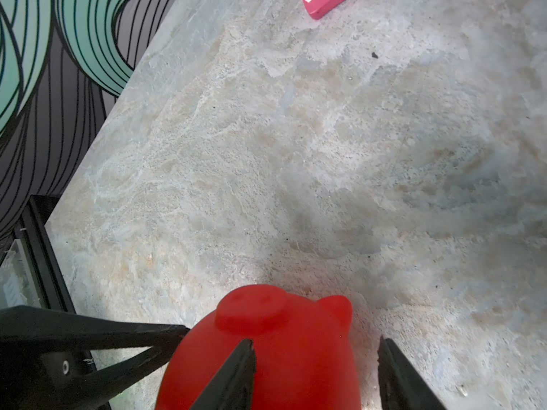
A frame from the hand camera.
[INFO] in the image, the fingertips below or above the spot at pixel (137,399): above
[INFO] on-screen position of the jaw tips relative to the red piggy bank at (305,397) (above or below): above
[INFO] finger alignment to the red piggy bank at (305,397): 0.2 cm to the left, 1.2 cm down
